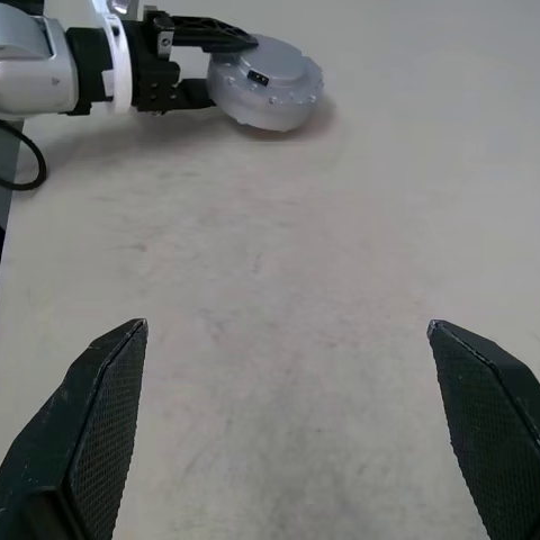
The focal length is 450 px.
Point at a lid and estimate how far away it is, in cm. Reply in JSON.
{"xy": [273, 63], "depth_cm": 32.8}
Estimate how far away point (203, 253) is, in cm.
27.4
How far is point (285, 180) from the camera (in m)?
0.32
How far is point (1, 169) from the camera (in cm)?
31.5
